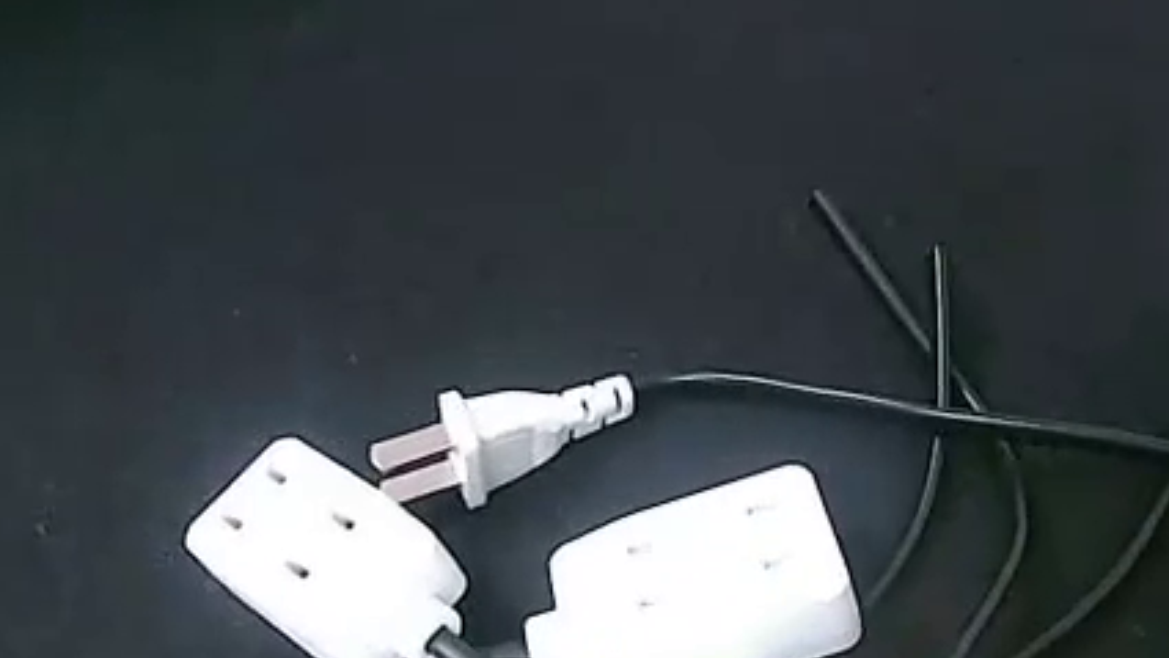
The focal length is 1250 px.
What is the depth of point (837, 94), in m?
0.281
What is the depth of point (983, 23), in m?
0.284
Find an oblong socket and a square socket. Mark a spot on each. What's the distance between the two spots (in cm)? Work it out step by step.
Oblong socket: at (694, 579), depth ~ 20.6 cm
Square socket: at (323, 563), depth ~ 21.6 cm
Offset across the image ~ 6.4 cm
Depth offset = 21.6 - 20.6 = 1.0 cm
Straight-line distance = sqrt(offset across the image**2 + depth offset**2) = sqrt(6.4**2 + 1.0**2) = 6.5 cm
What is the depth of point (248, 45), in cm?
32.3
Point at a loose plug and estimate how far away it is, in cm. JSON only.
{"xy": [493, 439], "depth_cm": 23.0}
